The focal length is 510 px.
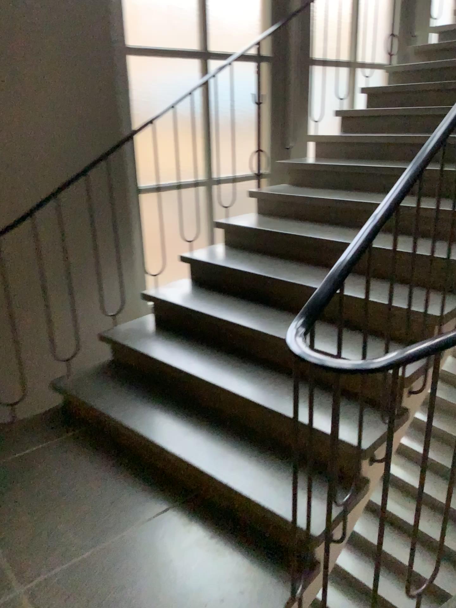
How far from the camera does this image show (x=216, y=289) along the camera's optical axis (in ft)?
9.71

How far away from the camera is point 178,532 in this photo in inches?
71.5

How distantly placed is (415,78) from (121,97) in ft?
8.14

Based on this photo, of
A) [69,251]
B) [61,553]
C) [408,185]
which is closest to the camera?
[408,185]

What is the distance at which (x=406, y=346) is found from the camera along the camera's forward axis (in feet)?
5.31

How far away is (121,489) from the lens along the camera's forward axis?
204 centimetres

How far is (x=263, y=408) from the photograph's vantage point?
6.65 ft

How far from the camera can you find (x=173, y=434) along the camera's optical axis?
7.02 feet

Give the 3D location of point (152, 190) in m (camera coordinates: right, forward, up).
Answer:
(-0.50, 3.35, 0.71)

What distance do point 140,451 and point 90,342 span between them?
3.97ft

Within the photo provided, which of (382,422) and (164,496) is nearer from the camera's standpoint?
(382,422)

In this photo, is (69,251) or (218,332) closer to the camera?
(218,332)

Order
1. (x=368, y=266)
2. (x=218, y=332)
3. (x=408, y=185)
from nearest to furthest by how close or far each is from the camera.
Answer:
(x=408, y=185) → (x=368, y=266) → (x=218, y=332)

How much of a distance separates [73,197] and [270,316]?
1.34 meters

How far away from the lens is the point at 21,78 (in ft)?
8.36

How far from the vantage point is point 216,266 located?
9.57 feet

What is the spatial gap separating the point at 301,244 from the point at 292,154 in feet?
3.85

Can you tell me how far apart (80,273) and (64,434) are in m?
1.02

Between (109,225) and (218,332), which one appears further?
(109,225)

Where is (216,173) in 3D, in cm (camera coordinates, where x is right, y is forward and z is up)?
(-8, 363, 89)

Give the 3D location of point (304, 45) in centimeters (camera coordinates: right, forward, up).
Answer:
(59, 387, 193)

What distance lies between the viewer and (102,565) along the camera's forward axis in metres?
1.68

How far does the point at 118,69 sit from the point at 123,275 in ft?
3.99
